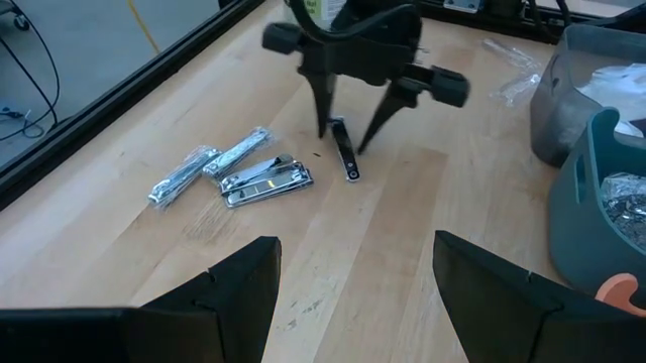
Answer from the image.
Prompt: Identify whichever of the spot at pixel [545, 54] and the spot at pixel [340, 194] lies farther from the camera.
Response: The spot at pixel [545, 54]

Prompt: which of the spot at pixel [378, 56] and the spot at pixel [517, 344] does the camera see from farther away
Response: The spot at pixel [378, 56]

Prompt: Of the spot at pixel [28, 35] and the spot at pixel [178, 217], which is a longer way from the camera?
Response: The spot at pixel [28, 35]

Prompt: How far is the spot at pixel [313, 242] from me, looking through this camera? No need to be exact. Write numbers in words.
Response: Twenty-seven centimetres

